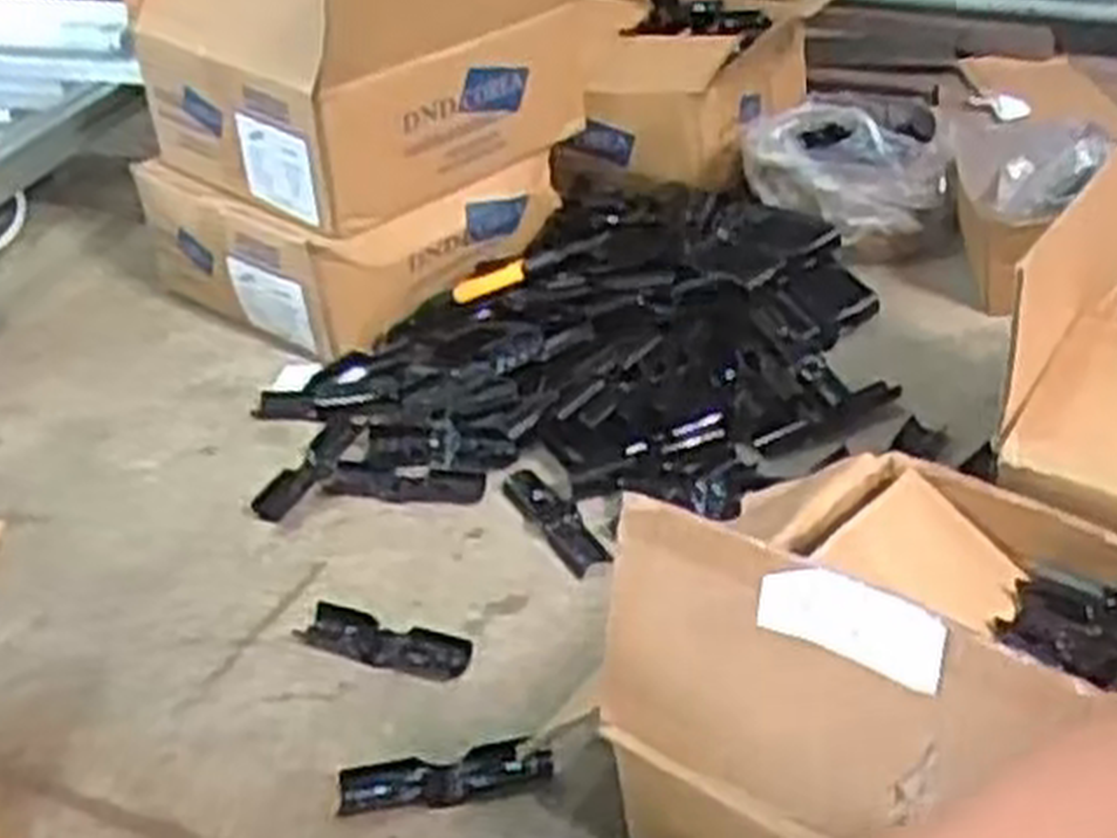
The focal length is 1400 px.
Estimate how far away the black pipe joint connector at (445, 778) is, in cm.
88.1
